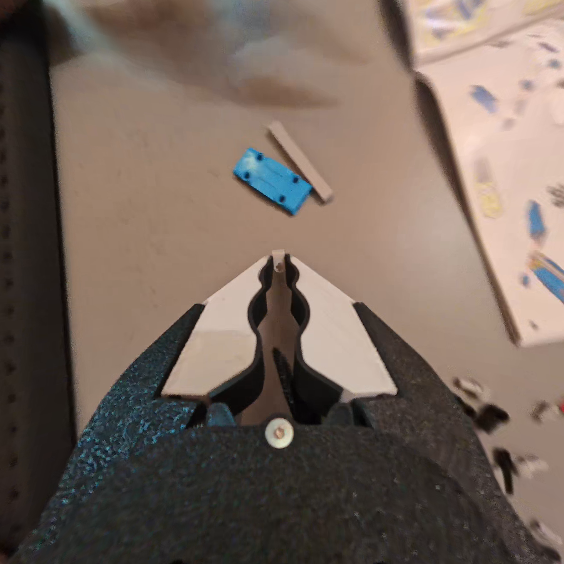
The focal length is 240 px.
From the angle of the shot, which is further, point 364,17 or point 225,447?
point 364,17

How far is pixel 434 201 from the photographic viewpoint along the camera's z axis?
15.2 centimetres

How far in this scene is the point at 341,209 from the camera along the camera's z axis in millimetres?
163

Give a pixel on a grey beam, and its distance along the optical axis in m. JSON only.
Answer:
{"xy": [299, 162], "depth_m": 0.164}

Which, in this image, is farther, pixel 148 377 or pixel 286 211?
pixel 286 211

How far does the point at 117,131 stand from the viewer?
20.5 centimetres

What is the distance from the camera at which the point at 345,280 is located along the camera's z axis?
15.9 centimetres

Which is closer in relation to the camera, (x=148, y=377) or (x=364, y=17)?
(x=148, y=377)

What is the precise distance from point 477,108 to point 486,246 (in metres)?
0.08

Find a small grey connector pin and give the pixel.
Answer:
(278, 256)

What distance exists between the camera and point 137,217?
19.4 cm

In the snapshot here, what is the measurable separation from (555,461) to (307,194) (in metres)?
0.21

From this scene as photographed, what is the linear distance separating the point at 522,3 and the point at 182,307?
29.1 cm

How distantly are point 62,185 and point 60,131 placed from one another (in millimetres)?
53

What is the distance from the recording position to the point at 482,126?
0.14 m

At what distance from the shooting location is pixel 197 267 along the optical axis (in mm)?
180

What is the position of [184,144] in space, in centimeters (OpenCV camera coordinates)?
(-7.9, -11.1, 19.1)

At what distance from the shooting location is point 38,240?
0.19m

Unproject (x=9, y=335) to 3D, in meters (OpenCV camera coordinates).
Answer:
(-0.209, 0.041, 0.182)
